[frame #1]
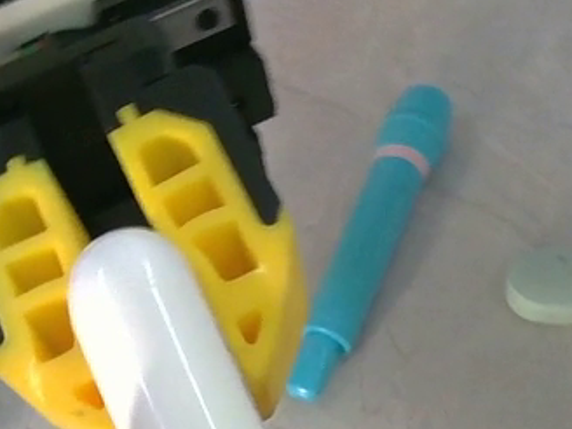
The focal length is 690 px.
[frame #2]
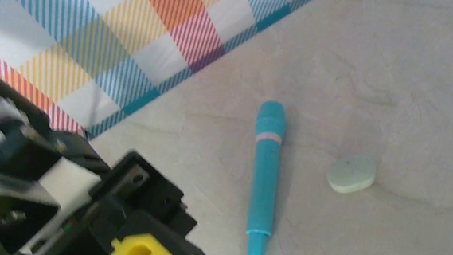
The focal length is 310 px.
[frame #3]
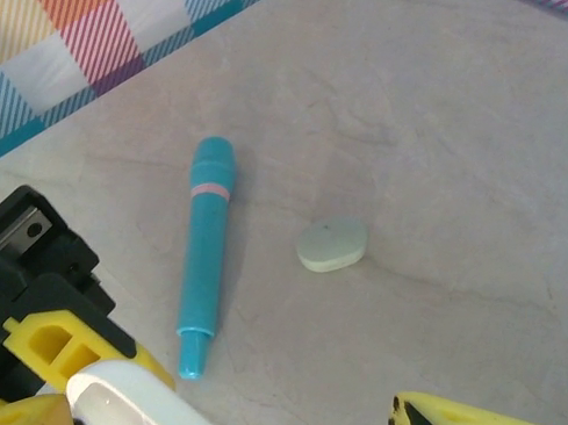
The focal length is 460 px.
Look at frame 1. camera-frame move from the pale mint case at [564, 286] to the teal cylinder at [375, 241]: 10 centimeters left, 3 centimeters up and 3 centimeters forward
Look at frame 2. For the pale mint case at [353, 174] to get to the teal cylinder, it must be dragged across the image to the left.
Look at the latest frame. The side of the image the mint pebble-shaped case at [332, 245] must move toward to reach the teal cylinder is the left.
